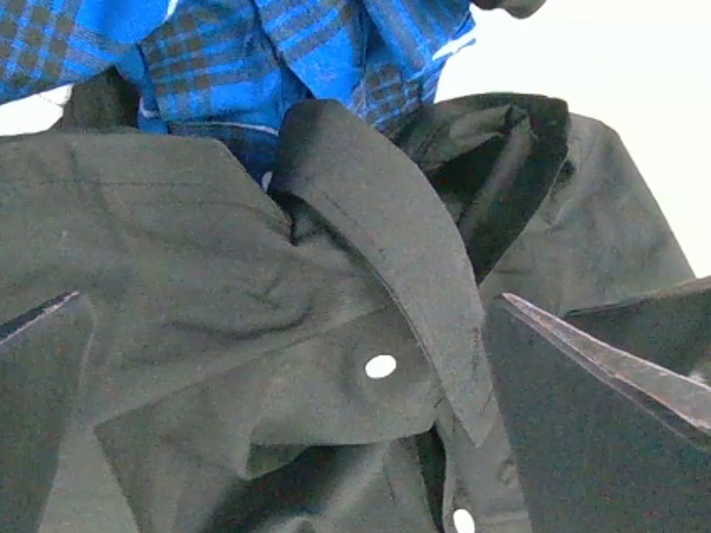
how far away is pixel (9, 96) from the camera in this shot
Roughly 258 millimeters

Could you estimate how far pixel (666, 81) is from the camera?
Roughly 535 millimeters

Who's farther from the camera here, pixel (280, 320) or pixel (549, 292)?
Pixel (549, 292)

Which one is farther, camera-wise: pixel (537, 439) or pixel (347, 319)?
Pixel (347, 319)

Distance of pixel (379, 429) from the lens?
Roughly 262 millimeters

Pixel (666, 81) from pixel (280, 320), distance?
Roughly 455 millimeters

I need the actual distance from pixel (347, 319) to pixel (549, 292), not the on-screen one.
Roughly 224 millimeters

